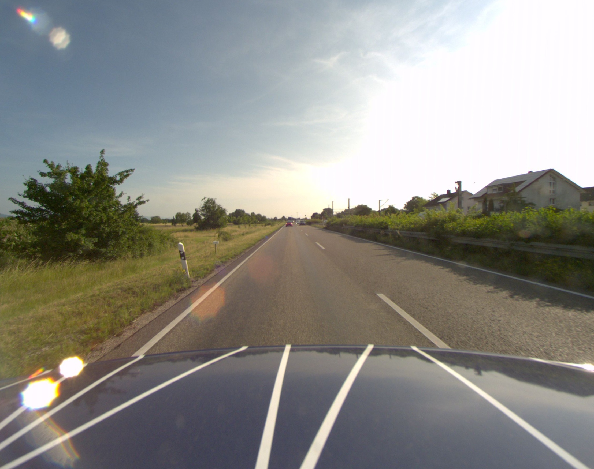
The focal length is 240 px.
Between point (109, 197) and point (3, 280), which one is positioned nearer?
point (3, 280)

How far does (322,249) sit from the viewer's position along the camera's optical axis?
541 inches

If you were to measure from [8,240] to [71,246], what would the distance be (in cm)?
891

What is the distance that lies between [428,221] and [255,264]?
9.34 meters

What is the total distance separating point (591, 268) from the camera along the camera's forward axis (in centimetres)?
568

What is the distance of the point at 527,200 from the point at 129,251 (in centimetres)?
6054

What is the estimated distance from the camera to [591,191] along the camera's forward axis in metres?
50.8

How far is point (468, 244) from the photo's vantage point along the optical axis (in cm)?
918

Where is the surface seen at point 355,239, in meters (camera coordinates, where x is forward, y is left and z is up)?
(19.28, -4.52, -0.39)

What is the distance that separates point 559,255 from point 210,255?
12512mm

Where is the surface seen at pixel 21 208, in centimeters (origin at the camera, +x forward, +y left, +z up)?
(1145, 1354, 128)

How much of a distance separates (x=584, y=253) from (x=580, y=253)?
8 cm

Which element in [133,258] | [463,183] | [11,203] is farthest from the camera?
[463,183]

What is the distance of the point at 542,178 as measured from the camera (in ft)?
148

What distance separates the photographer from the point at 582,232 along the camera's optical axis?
5.87 meters

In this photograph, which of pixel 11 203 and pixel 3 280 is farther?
pixel 11 203

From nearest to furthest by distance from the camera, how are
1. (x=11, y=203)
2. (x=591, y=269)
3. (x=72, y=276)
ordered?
(x=591, y=269), (x=72, y=276), (x=11, y=203)

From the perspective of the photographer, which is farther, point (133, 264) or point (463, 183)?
point (463, 183)

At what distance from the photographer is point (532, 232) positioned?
656 centimetres

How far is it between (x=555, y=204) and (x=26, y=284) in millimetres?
67793

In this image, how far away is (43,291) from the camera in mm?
7779

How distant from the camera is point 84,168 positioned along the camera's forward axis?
39.0 feet

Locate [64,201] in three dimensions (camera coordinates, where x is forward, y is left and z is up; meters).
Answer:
(11.47, 11.40, 1.60)
